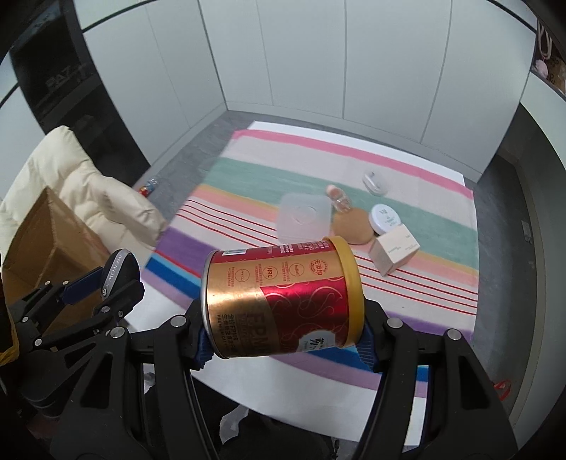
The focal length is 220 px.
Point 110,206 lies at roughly 39.6 centimeters from the camera.
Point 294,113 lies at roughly 127.5 centimeters from the camera.
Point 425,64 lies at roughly 62.7 centimeters from the camera.
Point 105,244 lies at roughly 42.9 centimeters from the camera.
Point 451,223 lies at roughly 31.7 centimeters from the camera.
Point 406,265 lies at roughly 29.2 centimeters from the camera.
